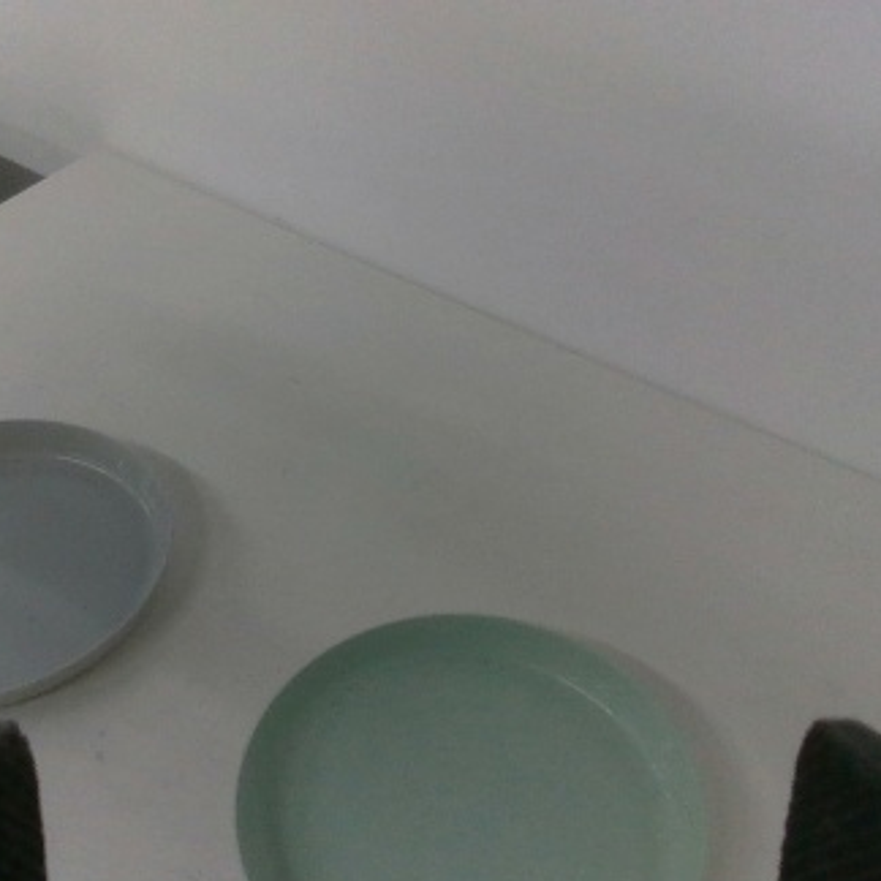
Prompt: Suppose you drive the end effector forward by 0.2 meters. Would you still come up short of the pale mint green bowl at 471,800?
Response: yep

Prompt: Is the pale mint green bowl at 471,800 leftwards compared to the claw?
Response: nope

